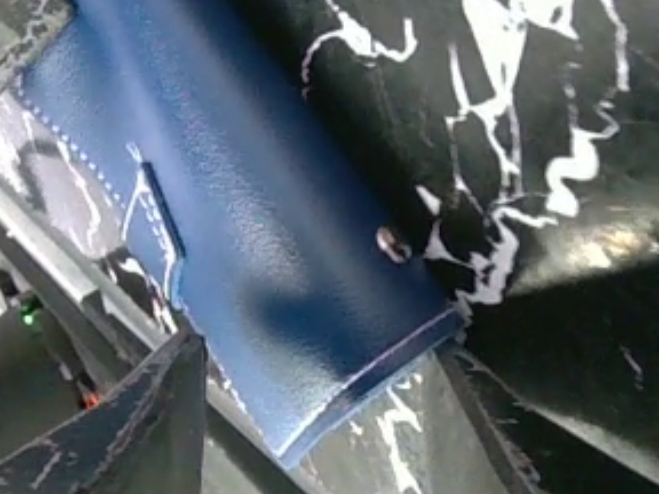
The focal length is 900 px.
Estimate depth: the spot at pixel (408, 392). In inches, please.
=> It's about 6.7 inches away.
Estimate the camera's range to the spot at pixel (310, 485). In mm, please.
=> Somewhere near 258 millimetres.
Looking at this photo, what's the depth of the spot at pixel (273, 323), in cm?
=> Approximately 14.2 centimetres.
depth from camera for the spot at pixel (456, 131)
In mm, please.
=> Maybe 117 millimetres.
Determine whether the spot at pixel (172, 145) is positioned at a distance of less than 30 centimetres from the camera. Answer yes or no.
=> yes
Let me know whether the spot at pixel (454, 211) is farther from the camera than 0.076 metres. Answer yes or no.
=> yes
